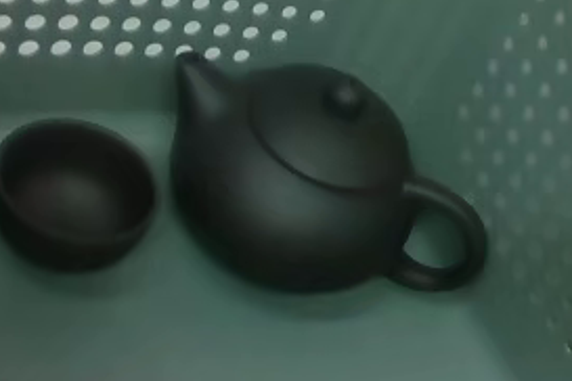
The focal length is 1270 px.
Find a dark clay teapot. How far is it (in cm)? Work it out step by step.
Position in the image: (306, 181)
Edge pixels: (173, 170), (432, 185)
Apparent size = √((432 − 173)² + (185 − 170)²) = 259 px
Actual size ≈ 8.1 cm
Distance = focal length × actual size ÷ apparent size = 1270 × 8.1 ÷ 259 = 39.7 cm
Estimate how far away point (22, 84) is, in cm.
38.8
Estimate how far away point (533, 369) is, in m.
0.406
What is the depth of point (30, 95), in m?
0.393
